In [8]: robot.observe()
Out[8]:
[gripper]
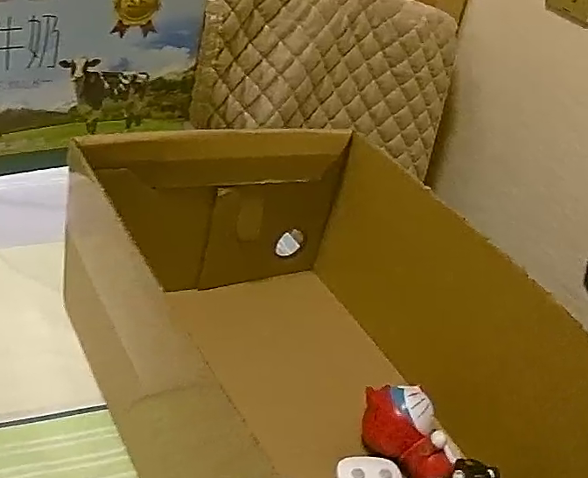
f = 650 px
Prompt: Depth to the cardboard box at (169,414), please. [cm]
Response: 27.4cm.

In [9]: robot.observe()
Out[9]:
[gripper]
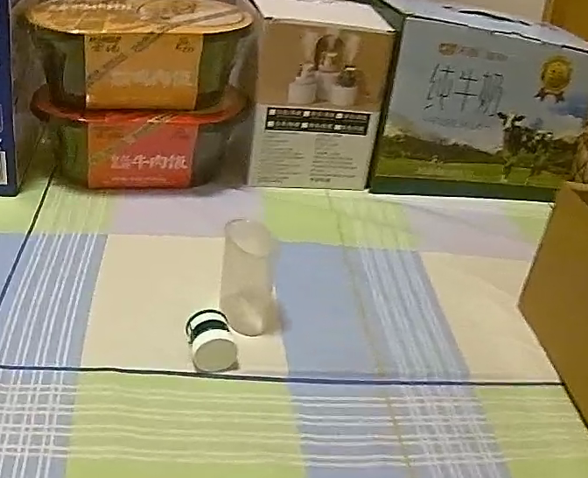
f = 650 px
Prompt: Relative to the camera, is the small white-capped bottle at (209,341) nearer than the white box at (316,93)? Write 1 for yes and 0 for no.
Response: 1

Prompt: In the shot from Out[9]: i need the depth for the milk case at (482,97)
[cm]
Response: 68.4cm.

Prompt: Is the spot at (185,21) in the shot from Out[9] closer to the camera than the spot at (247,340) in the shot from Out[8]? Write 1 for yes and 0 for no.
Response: 0

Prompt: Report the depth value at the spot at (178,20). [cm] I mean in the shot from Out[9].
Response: 56.5cm.

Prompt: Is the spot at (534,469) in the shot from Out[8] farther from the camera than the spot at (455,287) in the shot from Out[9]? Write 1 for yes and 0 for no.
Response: 0

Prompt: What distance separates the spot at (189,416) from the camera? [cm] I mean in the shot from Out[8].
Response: 25.2cm.

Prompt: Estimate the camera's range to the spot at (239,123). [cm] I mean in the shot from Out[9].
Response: 64.2cm.

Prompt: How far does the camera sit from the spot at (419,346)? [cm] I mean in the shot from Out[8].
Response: 44.7cm.

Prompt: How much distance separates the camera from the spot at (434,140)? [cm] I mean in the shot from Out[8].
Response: 96.9cm.

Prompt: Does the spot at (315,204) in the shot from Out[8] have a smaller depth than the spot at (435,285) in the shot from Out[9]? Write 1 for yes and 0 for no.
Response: 1

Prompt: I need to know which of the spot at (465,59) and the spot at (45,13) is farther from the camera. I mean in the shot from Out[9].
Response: The spot at (465,59).

